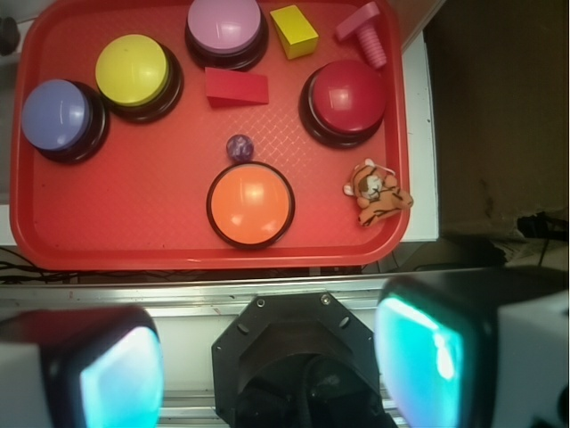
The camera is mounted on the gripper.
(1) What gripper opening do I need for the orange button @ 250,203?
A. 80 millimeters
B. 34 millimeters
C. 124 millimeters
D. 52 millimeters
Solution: A
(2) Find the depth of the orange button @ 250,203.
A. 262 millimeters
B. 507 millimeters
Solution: A
